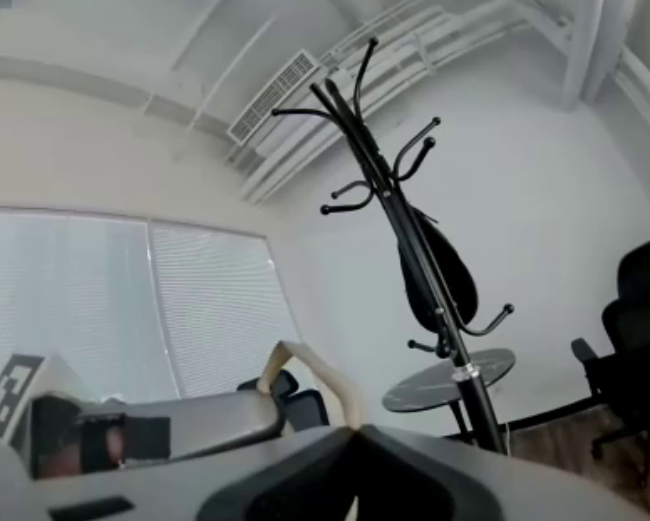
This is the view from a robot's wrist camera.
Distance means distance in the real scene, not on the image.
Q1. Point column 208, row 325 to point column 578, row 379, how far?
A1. Roughly 2550 millimeters in a straight line.

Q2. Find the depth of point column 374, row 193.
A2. Approximately 511 millimeters.

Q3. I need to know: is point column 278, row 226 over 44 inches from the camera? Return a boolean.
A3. True

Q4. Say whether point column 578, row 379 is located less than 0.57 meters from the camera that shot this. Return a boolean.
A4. False

